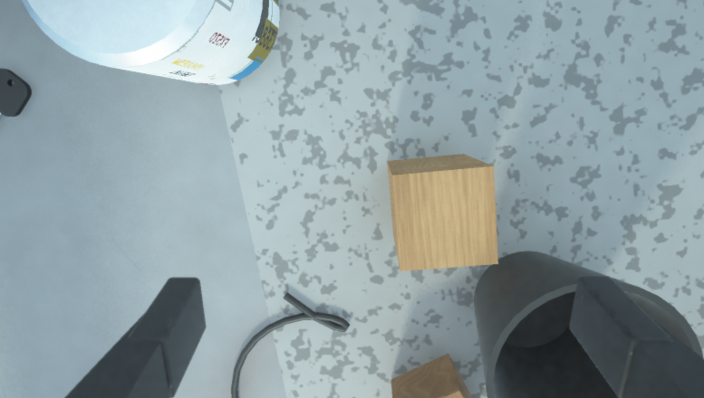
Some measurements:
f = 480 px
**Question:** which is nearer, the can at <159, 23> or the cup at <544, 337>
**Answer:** The can.

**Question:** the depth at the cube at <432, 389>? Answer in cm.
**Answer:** Around 26.5 cm.

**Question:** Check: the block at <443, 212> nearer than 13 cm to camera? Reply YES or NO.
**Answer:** NO.

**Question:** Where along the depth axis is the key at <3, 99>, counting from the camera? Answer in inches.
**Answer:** Around 10.7 in.

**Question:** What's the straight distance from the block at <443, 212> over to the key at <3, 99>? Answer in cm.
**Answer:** Around 25.7 cm.

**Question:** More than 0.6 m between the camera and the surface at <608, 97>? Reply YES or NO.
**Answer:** NO.

